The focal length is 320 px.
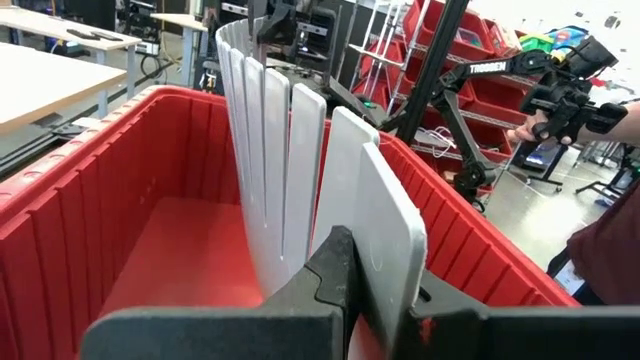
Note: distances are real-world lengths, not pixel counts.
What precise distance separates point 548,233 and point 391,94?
6.900ft

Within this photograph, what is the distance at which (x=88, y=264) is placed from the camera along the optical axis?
0.307m

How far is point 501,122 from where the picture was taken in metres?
2.447

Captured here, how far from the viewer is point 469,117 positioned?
7.899 ft

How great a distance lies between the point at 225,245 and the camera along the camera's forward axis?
48.2 centimetres

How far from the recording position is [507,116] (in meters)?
2.420

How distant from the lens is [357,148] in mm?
97

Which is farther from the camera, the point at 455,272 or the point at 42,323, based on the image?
the point at 455,272

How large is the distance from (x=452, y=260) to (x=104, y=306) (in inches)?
15.52

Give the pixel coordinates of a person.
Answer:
(605, 249)

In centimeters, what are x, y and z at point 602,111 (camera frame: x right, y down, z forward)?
(46.0, -11.8, 52.6)

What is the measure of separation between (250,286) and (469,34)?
2.417 m

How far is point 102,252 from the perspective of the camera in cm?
33.4

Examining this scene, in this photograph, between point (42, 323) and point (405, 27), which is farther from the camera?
point (405, 27)

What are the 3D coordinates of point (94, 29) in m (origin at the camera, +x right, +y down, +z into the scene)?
(-1.650, -1.111, 2.313)

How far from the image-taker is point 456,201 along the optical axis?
0.388m

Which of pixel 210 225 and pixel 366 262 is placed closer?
pixel 366 262

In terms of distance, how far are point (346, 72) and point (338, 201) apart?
131.65 inches
